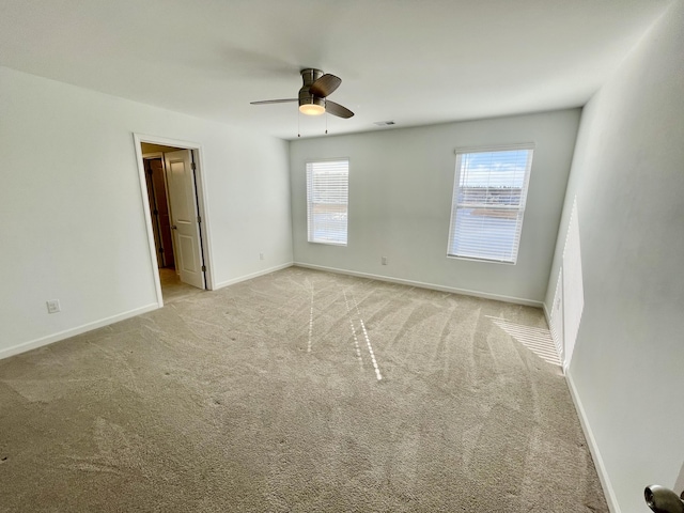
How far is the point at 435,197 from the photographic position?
4.05 metres

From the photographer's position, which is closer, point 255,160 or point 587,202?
point 587,202

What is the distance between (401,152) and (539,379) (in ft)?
11.0

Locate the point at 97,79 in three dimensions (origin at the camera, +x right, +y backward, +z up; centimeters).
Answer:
(-223, -248, 162)

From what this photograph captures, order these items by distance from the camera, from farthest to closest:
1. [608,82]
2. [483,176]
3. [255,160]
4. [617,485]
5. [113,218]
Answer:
[255,160]
[483,176]
[113,218]
[608,82]
[617,485]

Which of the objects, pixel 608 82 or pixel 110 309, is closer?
pixel 608 82

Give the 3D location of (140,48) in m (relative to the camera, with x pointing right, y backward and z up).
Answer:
(-1.43, -1.92, 1.48)

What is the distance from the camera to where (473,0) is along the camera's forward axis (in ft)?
4.61

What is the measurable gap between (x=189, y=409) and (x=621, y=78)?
12.8ft

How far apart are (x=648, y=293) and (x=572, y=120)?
2793 millimetres

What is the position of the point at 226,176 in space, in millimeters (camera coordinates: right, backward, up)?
(-1808, -4223, 1241)

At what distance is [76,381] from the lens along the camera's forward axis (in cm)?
218

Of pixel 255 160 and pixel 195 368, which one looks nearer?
pixel 195 368

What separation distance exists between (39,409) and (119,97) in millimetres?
3006

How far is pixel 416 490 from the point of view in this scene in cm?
138

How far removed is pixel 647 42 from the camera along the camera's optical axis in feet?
5.42

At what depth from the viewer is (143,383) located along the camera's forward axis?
2.16 m

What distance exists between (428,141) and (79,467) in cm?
465

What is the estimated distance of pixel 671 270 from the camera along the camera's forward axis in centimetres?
114

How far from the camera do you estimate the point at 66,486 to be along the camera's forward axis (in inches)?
54.7

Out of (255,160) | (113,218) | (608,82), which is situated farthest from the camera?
(255,160)

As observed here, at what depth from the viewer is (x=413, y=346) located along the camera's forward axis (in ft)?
8.89

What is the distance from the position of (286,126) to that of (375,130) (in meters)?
1.39
